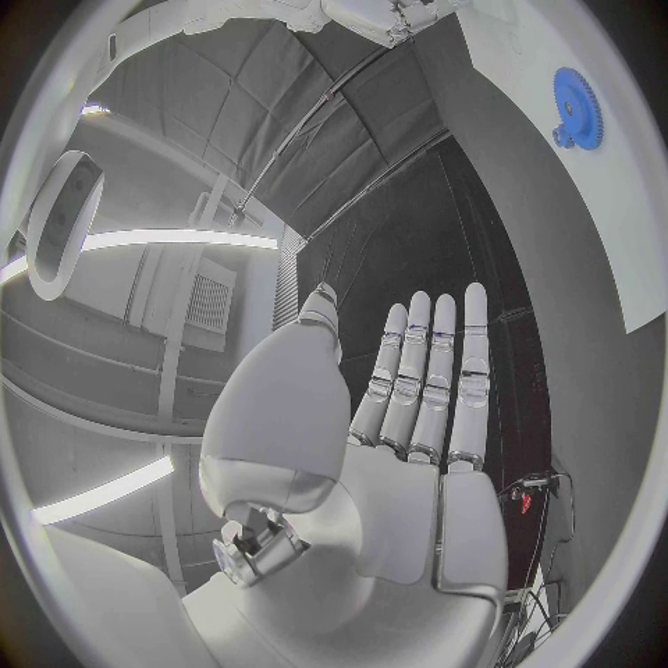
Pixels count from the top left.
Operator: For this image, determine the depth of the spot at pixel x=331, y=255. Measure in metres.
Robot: 1.229
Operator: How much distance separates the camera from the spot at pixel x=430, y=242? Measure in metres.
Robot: 0.793
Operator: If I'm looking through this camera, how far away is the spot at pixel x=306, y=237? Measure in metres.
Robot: 1.482
